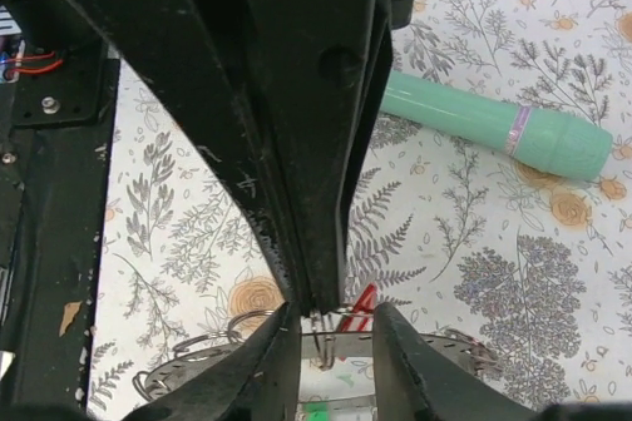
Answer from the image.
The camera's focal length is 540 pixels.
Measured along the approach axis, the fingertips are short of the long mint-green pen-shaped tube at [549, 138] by 224 mm.
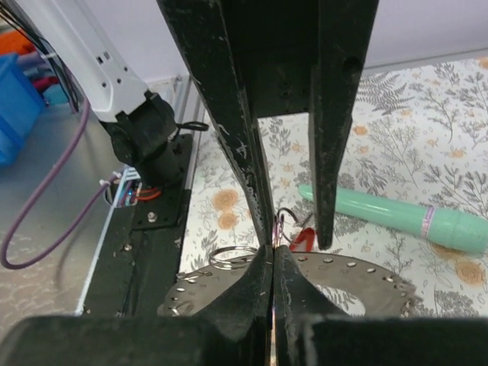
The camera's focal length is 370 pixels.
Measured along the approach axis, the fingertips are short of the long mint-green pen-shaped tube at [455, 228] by 157 mm.
